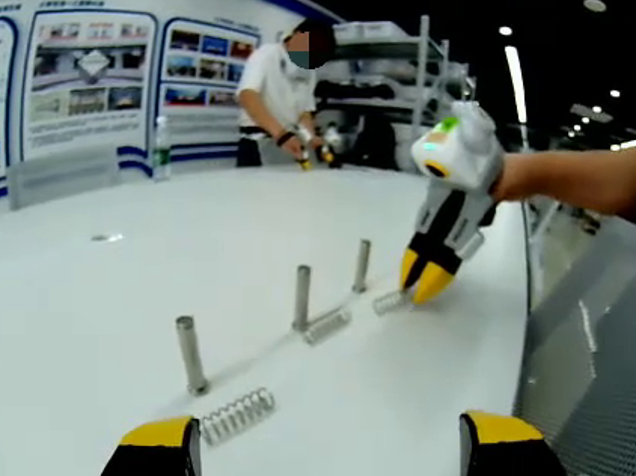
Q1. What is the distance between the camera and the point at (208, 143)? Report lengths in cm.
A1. approximately 248.1 centimeters

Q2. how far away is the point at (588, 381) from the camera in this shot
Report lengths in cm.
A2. approximately 17.1 centimeters

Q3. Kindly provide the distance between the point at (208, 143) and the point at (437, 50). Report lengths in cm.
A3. approximately 208.2 centimeters

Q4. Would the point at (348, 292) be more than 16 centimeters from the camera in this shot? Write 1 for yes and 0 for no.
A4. 1

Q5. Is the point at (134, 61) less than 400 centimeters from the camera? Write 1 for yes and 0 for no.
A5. 1

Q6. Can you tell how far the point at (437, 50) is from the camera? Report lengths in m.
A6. approximately 2.246 meters

